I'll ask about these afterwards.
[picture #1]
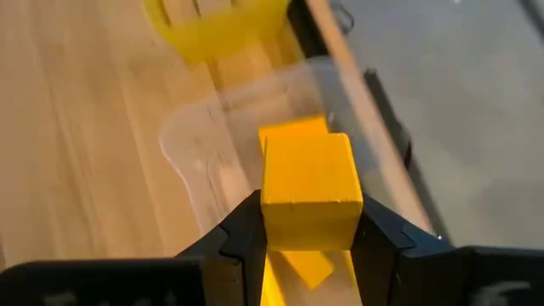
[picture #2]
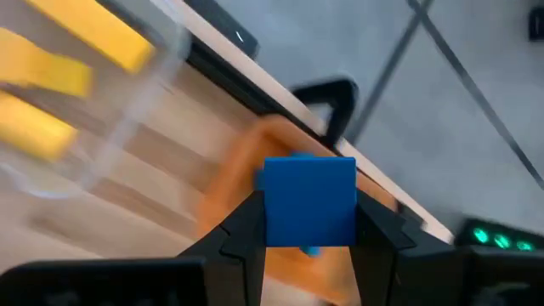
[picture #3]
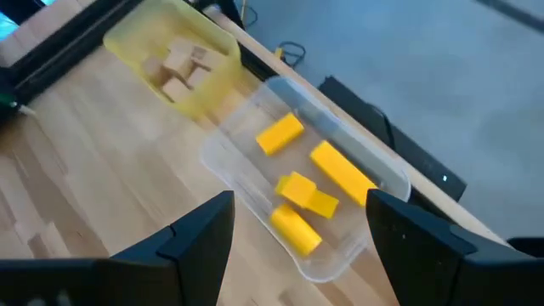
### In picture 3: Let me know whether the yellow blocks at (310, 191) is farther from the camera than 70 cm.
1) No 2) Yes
1

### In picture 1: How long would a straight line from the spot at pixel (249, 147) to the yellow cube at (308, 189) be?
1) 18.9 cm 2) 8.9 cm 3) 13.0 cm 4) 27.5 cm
1

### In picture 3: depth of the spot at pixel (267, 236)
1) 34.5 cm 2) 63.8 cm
1

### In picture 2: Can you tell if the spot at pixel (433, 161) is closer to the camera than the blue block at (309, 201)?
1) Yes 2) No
2

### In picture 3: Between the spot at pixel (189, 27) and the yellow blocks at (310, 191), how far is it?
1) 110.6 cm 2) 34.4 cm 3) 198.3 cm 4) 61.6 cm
2

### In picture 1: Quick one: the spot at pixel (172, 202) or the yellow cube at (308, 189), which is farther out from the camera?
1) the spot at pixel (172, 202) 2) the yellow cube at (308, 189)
1

